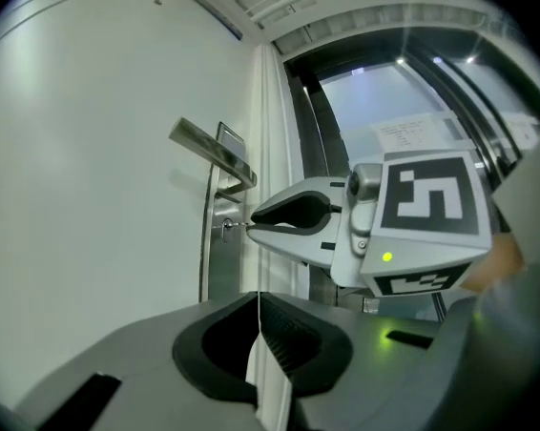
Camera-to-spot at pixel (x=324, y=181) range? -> 5.8 inches
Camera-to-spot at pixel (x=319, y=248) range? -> 4.5 inches
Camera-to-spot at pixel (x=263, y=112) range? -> 13.3 inches
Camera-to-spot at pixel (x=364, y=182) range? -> 3.6 inches
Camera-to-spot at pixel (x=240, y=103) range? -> 12.1 inches
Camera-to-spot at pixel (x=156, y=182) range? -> 5.4 inches
